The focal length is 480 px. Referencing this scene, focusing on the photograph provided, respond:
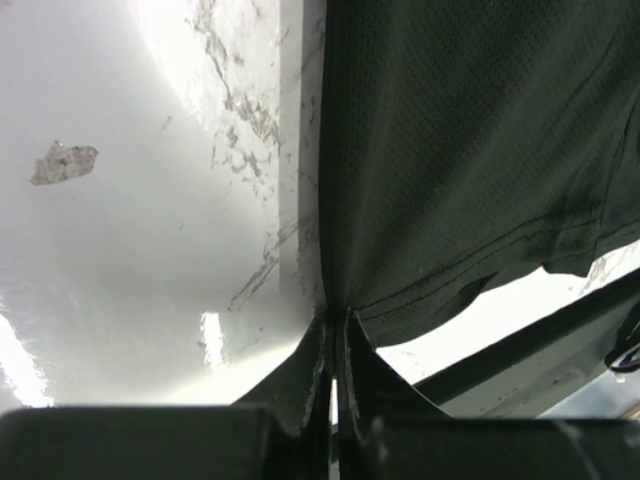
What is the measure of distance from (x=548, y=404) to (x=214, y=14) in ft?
1.307

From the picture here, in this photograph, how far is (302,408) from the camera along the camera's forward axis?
77 mm

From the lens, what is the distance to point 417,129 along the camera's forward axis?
122 millimetres

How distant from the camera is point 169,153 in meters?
0.093

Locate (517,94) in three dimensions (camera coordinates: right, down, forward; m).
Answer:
(0.055, -0.041, 0.134)

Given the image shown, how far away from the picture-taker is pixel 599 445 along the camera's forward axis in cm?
3.1

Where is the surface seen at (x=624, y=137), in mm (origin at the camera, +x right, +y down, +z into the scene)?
(122, -41, 188)

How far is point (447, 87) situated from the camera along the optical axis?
120mm

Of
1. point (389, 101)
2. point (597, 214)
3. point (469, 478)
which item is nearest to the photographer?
point (469, 478)

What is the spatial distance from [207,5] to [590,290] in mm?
271

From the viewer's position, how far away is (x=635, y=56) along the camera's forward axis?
158mm

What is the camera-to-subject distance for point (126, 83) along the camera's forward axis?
0.082m

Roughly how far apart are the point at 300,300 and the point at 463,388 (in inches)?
6.21

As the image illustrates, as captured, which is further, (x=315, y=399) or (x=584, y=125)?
(x=584, y=125)

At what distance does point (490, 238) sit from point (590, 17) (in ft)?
0.246

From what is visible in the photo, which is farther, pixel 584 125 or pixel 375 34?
pixel 584 125

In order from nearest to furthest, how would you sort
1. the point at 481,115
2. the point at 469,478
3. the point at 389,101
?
the point at 469,478, the point at 389,101, the point at 481,115

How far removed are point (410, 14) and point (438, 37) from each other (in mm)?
12

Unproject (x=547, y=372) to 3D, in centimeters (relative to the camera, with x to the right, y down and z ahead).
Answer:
(15.8, 9.2, 32.1)

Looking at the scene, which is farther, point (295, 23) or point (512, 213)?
point (512, 213)

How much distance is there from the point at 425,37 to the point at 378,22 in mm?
16

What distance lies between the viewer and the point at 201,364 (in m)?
0.132

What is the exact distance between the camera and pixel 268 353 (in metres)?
0.145
